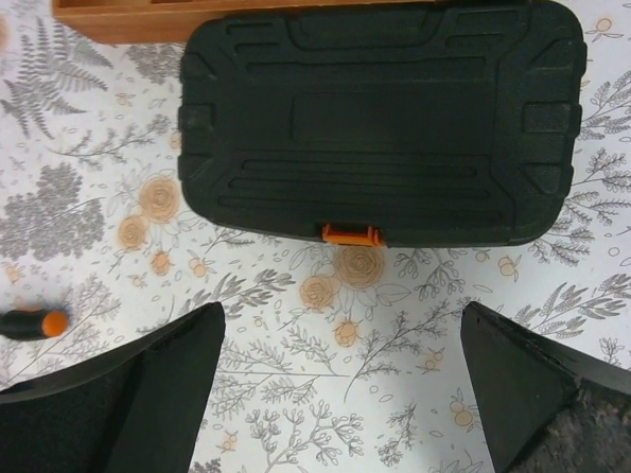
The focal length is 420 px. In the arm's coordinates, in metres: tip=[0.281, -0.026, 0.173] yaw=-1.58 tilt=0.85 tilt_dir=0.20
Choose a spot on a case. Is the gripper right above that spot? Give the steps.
Case: pixel (410, 124)
Where the gripper would land: (396, 274)
Offset right in the image ≈ 0.016 m
Offset up in the image ≈ 0.092 m
Image right, in the arm's axes = (cos(yaw), sin(yaw)) = (cos(-1.58), sin(-1.58)) = (-0.009, -1.000)
Image up, in the arm's axes = (-sin(yaw), cos(yaw)) = (1.000, -0.009)
Move = offset right · image right + offset up · image up = 0.016 · (-0.009, -1.000) + 0.092 · (1.000, -0.009) = (0.092, -0.017) m
New position = tip + move = (0.281, -0.026) + (0.092, -0.017) = (0.373, -0.043) m
Distance to move = √(0.092² + (-0.017)²) = 0.094 m
Lined up (within 0.02 m)? 0.094 ≥ 0.02, so no
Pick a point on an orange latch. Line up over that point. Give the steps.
Orange latch: pixel (368, 238)
Where the gripper would land: (396, 274)
Offset right in the image ≈ -0.009 m
Offset up in the image ≈ 0.027 m
Image right, in the arm's axes = (cos(yaw), sin(yaw)) = (cos(-1.58), sin(-1.58)) = (-0.009, -1.000)
Image up, in the arm's axes = (-sin(yaw), cos(yaw)) = (1.000, -0.009)
Move = offset right · image right + offset up · image up = -0.009 · (-0.009, -1.000) + 0.027 · (1.000, -0.009) = (0.027, 0.009) m
New position = tip + move = (0.281, -0.026) + (0.027, 0.009) = (0.308, -0.017) m
Distance to move = √(0.027² + 0.009²) = 0.028 m
Already lined up (within 0.02 m)? 0.028 ≥ 0.02, so no
